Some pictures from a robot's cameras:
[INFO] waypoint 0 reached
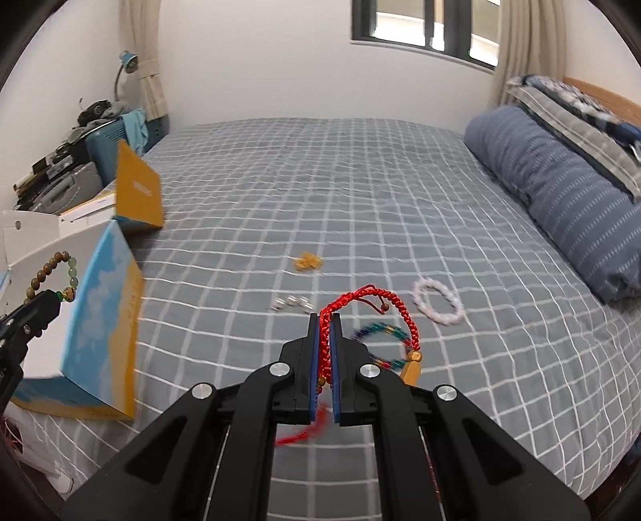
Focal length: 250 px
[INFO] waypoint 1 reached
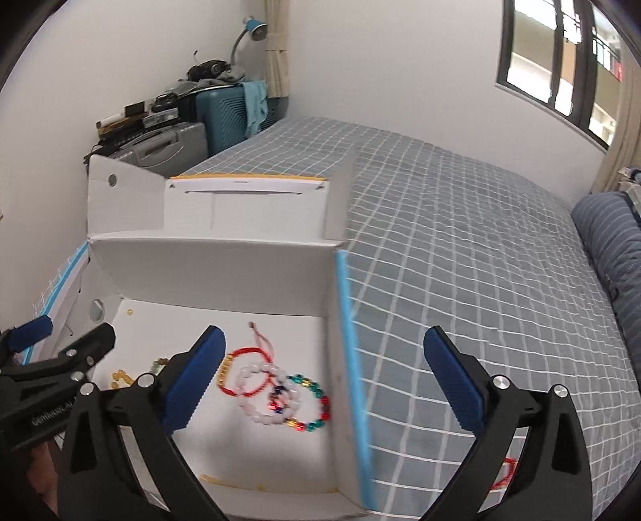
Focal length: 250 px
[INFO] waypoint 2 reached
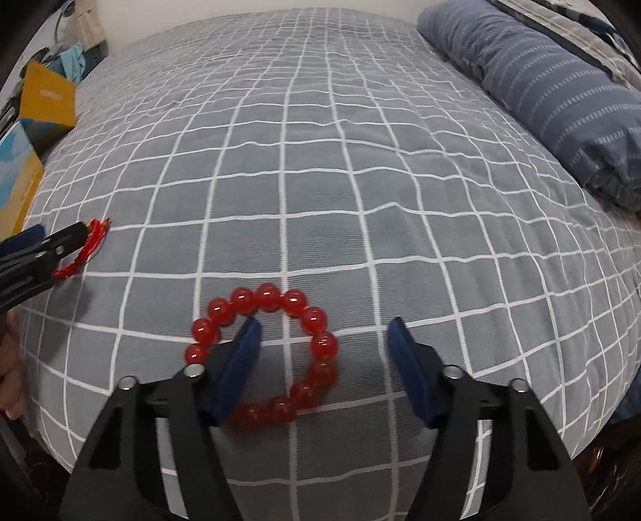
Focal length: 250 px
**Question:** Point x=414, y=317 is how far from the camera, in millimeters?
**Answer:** Approximately 126 millimetres

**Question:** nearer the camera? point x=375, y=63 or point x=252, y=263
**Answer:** Point x=252, y=263

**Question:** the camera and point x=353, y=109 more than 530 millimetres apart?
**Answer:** No

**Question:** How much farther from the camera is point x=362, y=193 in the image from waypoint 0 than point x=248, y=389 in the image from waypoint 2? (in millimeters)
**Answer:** 465 millimetres

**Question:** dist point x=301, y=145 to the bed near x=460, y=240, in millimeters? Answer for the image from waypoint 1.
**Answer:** Approximately 687 millimetres

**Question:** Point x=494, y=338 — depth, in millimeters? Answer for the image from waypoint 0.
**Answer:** Approximately 256 millimetres

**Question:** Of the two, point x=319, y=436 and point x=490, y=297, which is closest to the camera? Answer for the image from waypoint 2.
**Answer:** Point x=319, y=436

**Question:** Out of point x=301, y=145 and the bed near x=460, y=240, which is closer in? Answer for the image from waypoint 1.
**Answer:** The bed near x=460, y=240

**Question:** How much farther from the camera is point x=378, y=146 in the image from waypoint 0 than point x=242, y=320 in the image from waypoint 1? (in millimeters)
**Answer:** 510 millimetres

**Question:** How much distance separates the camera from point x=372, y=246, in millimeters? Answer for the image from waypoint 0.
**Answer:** Approximately 401 millimetres

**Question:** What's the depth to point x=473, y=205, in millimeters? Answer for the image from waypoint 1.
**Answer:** Approximately 669 millimetres

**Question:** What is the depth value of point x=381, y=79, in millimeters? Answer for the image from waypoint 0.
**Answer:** Approximately 871 millimetres

